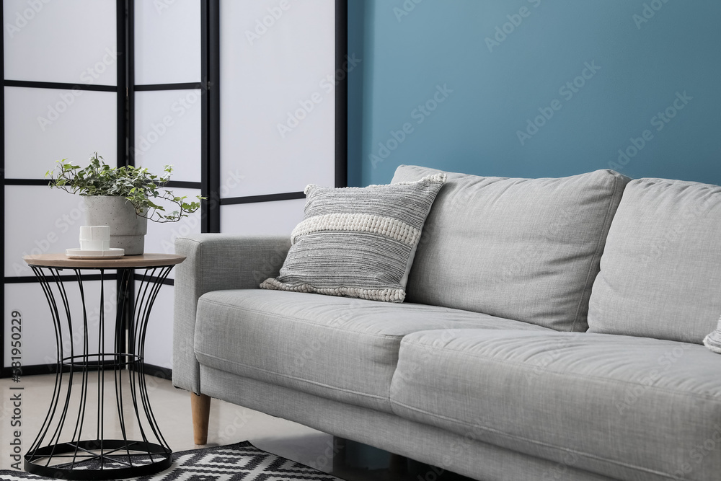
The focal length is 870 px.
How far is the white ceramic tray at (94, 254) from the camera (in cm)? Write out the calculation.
Endpoints: (65, 254), (124, 253)
Physical size ≈ 16.9 cm
Size in the image = √((124 − 65)² + (254 − 253)²) = 59 px
Distance = focal length × physical size ÷ size in the image = 870 × 16.9 ÷ 59 = 249.2 cm
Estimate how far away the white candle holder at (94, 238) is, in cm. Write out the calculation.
Endpoints: (79, 238), (110, 238)
Physical size ≈ 9.0 cm
Size in the image = 110 − 79 = 31 px
Distance = focal length × physical size ÷ size in the image = 870 × 9.0 ÷ 31 = 252.6 cm
